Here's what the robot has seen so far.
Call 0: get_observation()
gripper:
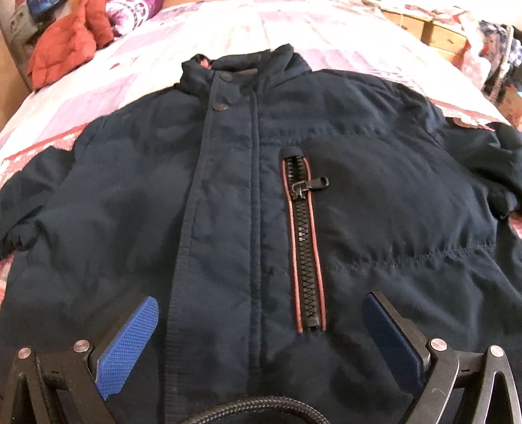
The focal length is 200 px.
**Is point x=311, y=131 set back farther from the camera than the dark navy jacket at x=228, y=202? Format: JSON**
{"value": true}

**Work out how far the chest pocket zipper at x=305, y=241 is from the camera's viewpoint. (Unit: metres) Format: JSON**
{"value_m": 0.133}

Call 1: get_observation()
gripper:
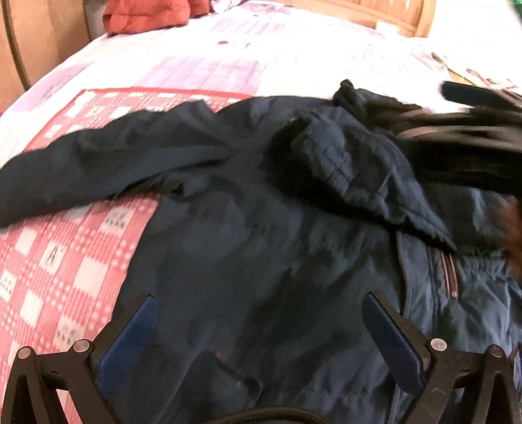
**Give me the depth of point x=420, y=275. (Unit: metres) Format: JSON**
{"value_m": 0.178}

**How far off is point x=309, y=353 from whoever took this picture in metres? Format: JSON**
{"value_m": 0.139}

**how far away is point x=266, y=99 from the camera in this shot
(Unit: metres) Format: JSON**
{"value_m": 0.305}

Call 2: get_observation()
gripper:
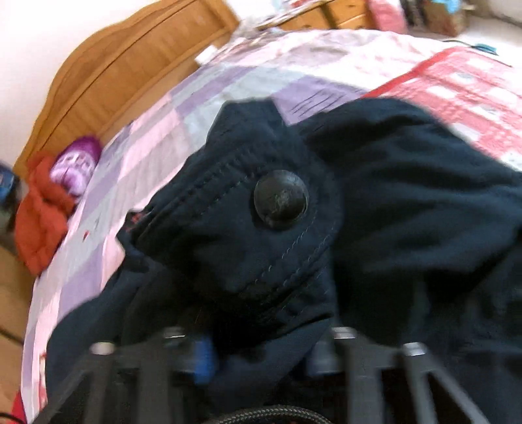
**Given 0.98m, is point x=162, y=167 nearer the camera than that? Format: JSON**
{"value": true}

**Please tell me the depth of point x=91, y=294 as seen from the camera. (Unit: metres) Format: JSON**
{"value_m": 0.327}

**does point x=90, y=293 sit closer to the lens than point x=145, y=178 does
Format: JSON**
{"value": true}

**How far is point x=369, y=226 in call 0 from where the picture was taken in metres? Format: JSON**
{"value_m": 0.133}

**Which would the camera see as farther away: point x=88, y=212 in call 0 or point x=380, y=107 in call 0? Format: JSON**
{"value": "point x=380, y=107 in call 0"}

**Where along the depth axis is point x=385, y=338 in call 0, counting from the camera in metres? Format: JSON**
{"value_m": 0.070}

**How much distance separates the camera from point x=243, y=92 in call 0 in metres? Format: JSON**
{"value_m": 0.214}

